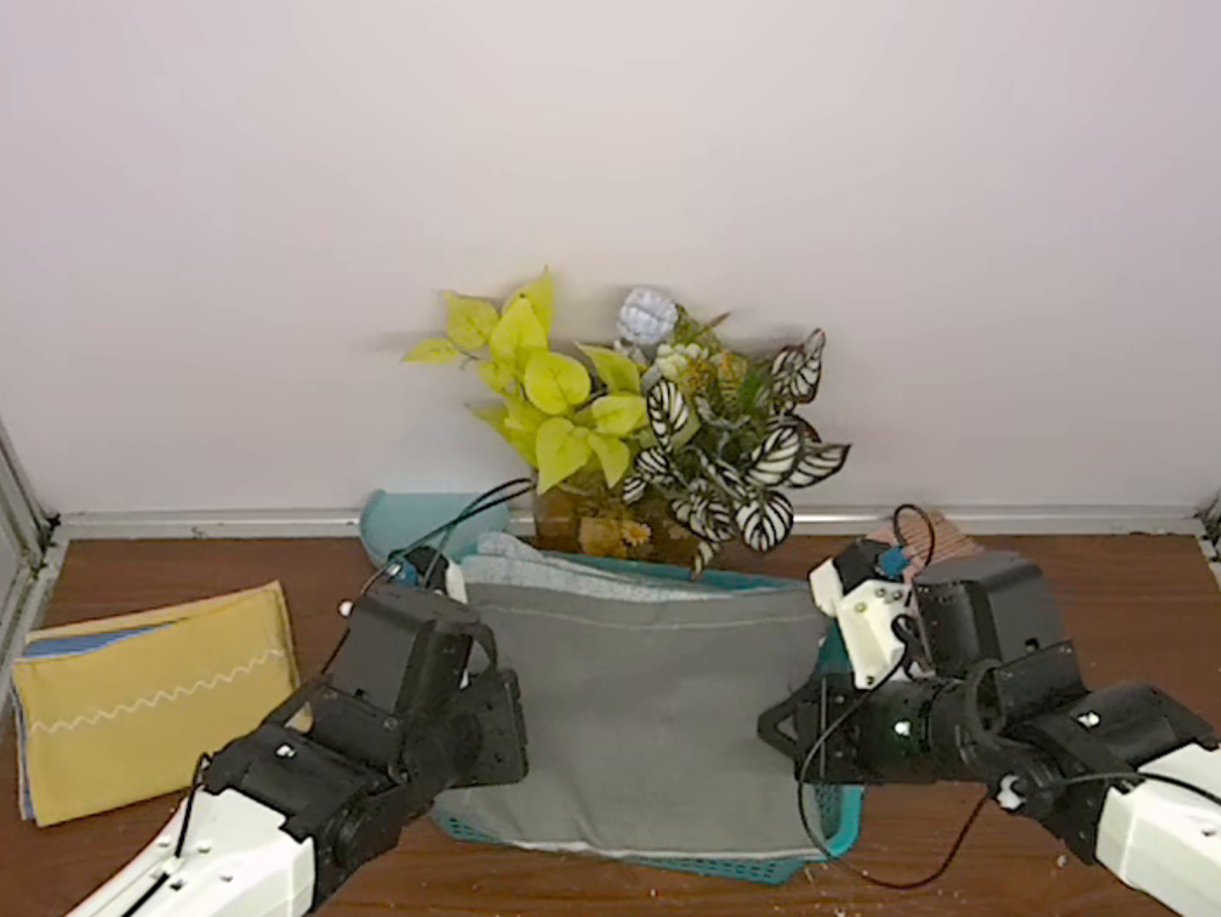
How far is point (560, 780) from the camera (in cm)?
83.3
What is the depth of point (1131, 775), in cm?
56.6
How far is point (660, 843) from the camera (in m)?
0.821
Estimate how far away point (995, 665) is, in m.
0.631
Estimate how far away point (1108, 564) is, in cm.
120.1
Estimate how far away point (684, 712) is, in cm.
83.3
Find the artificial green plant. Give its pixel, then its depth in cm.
(670, 439), 94.2 cm
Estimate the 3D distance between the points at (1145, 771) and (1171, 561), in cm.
74.2
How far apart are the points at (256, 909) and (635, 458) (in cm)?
49.4
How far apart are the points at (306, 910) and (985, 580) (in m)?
0.369
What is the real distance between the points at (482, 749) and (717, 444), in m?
0.332
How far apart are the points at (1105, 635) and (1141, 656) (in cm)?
4.4
